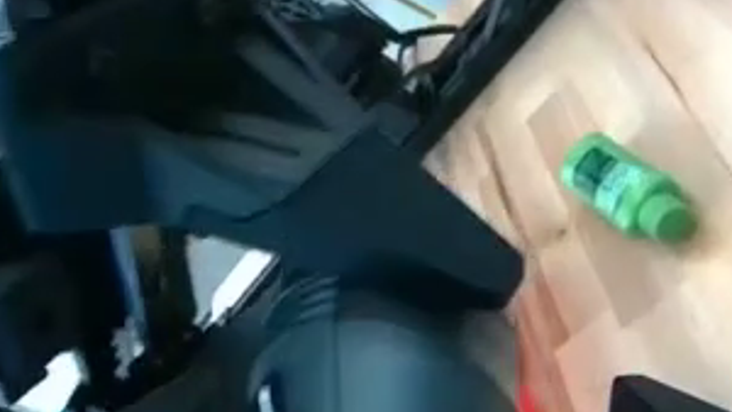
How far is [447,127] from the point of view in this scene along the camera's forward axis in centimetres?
68.0

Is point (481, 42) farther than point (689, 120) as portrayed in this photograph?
Yes

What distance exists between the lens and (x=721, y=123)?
1.408ft

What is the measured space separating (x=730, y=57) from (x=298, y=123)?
391 millimetres

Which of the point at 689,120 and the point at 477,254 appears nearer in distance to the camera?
the point at 477,254

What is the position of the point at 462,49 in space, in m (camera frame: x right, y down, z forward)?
(0.081, -0.131, 0.683)

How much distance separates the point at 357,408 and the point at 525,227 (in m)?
0.44

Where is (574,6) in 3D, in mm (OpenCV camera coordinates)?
(156, -149, 608)

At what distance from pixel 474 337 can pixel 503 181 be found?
18.69 inches

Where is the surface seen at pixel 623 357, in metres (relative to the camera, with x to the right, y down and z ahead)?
(0.132, 0.078, 0.404)

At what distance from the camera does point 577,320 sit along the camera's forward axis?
17.50 inches

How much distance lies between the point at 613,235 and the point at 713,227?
0.214 feet

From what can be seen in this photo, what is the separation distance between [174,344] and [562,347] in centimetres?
31.9

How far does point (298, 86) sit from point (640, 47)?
1.432ft

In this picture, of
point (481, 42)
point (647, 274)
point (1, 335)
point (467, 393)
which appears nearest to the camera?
point (467, 393)

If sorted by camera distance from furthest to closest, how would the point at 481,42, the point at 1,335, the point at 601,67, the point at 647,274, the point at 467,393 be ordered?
the point at 481,42 > the point at 601,67 > the point at 647,274 > the point at 1,335 > the point at 467,393

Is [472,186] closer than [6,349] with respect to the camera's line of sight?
No

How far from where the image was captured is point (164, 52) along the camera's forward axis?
121mm

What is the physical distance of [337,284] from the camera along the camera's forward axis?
0.11 meters

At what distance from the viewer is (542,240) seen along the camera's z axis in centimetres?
50.2

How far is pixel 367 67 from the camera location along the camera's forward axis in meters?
0.71

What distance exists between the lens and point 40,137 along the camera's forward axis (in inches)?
4.38

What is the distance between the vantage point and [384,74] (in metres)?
0.71
